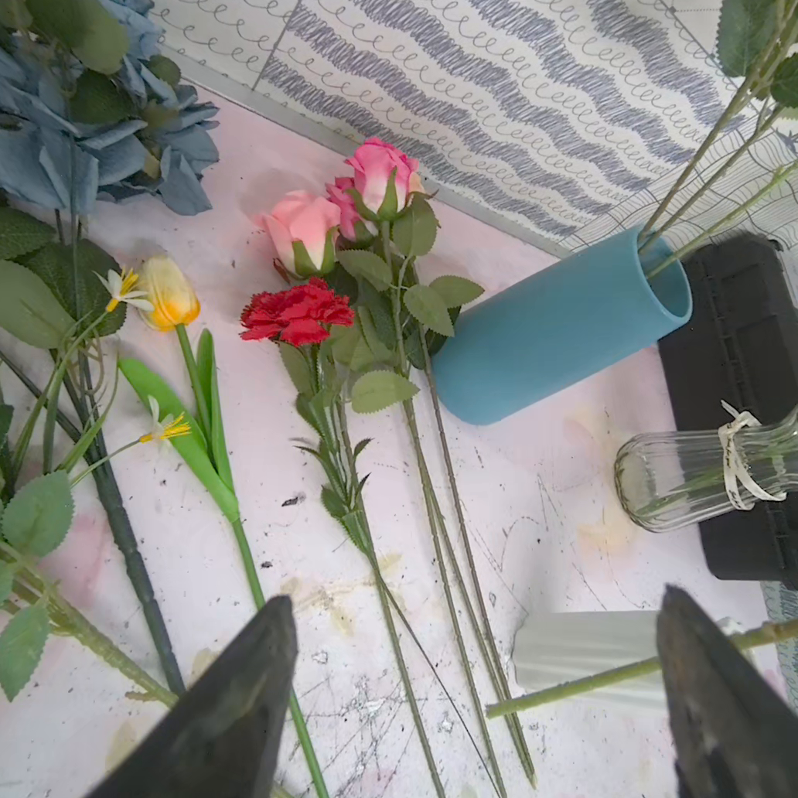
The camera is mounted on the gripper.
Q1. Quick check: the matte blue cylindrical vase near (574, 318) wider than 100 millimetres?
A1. No

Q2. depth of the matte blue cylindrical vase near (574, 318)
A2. 363 millimetres

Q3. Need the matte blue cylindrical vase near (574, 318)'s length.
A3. 214 millimetres

